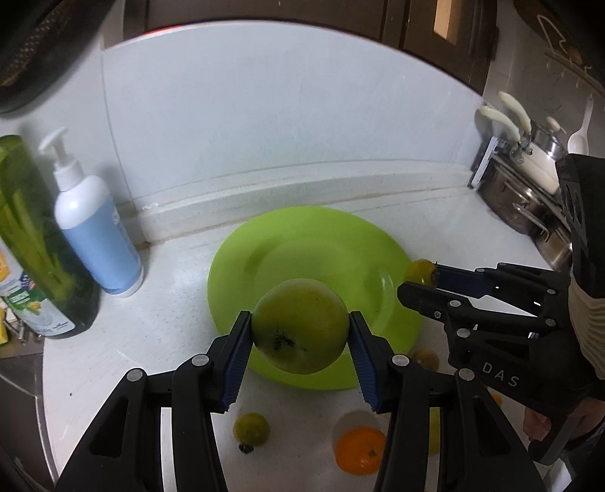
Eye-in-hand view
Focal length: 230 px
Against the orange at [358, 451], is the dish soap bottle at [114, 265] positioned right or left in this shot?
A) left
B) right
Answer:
A)
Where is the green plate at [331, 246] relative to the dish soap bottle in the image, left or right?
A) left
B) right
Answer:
B)
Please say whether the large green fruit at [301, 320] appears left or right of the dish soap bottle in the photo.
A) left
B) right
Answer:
B)
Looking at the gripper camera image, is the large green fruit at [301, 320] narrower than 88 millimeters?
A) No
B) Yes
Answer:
B)
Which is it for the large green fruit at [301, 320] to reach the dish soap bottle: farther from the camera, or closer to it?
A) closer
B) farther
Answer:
B)
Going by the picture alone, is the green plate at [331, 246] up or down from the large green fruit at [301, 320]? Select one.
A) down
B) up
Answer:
B)
